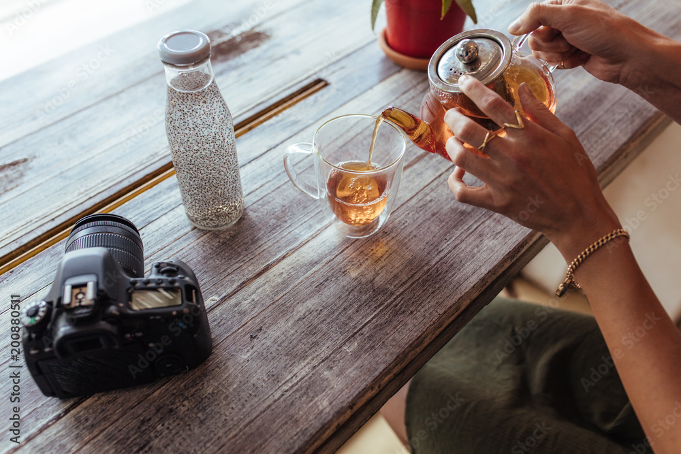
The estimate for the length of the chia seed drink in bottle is 6.8 inches.
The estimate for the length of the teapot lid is 2.9 inches.
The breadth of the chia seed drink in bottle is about 2.3 inches.
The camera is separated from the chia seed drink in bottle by 22.6 inches.
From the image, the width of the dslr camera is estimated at 5.5 inches.
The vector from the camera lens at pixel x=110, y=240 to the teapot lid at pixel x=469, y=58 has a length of 13.0 inches.
